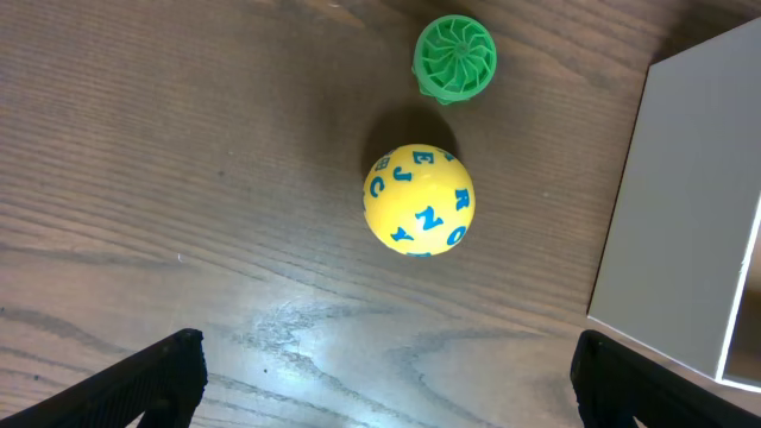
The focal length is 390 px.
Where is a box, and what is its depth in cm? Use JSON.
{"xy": [678, 287], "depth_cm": 20.4}
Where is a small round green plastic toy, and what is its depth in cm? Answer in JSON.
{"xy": [456, 49], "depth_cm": 23.7}
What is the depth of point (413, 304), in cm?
26.7
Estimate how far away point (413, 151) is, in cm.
21.0
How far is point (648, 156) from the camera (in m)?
0.250
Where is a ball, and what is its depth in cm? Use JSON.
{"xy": [419, 197], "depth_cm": 20.0}
